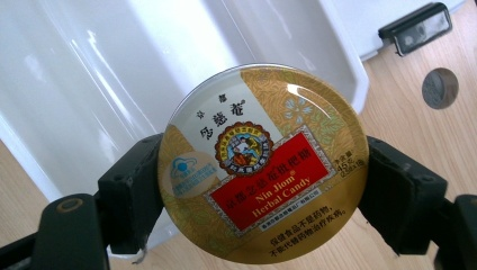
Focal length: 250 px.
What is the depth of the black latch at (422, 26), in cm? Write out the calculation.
Actual span ~ 6.5 cm
Edges: (392, 42), (449, 12)
Span in pixels = sqrt((449 - 392)**2 + (42 - 12)**2) = 64 px
Depth = focal length * actual span / span in pixels = 250 * 6.5 / 64 = 25.4 cm
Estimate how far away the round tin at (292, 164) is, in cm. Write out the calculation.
Actual span ~ 6.3 cm
Edges: (159, 164), (367, 164)
Span in pixels = 367 - 159 = 208 px
Depth = focal length * actual span / span in pixels = 250 * 6.3 / 208 = 7.6 cm
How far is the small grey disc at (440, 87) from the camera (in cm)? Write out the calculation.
Actual span ~ 4.8 cm
Edges: (440, 68), (440, 108)
Span in pixels = 108 - 68 = 40 px
Depth = focal length * actual span / span in pixels = 250 * 4.8 / 40 = 30.0 cm
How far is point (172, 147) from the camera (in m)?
0.070
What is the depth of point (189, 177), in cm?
7.1
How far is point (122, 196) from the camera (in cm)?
6.3
